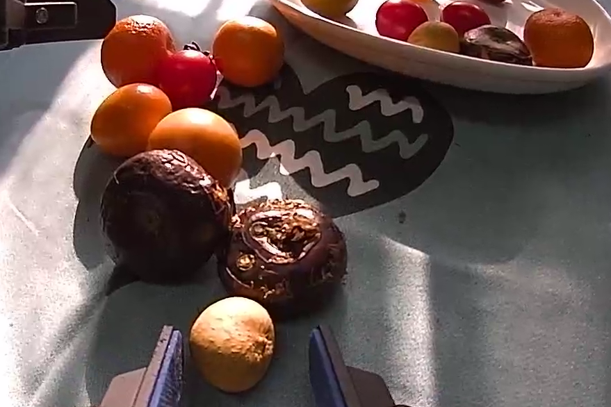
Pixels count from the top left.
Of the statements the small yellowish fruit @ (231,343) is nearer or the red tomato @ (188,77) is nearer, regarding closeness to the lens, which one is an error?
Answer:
The red tomato is nearer
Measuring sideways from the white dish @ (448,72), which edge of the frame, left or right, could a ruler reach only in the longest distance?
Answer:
Left
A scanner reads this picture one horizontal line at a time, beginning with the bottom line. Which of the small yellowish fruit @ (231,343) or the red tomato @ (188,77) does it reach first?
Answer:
The small yellowish fruit
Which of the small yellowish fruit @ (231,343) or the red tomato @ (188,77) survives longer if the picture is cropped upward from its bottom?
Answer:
The red tomato
